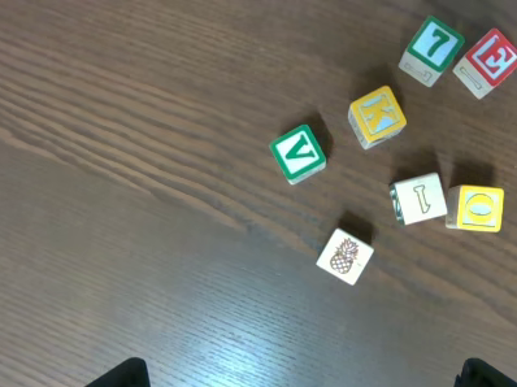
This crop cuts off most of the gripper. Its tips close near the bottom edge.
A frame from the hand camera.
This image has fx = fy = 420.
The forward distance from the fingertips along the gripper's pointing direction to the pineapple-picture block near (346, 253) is 18.5 cm.
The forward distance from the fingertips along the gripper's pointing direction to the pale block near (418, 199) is 19.9 cm.
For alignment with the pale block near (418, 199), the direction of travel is right.
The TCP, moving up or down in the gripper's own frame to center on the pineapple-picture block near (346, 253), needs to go 6.8 cm down.
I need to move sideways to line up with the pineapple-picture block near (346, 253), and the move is 3.3 cm right.
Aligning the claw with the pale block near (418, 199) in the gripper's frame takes 8.2 cm right and 3.4 cm down.
